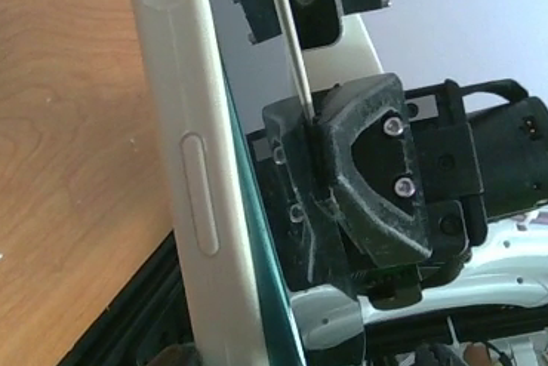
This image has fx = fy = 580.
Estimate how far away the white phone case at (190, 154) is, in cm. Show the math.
Actual size ≈ 1.0 cm
Edges: (164, 160), (233, 146)
Apparent size = sqrt((233 - 164)^2 + (160 - 146)^2) = 70 px
Depth = focal length * actual size / apparent size = 580 * 1.0 / 70 = 8.3 cm
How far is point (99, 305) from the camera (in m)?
0.42
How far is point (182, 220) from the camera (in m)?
0.09
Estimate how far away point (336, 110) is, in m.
0.16
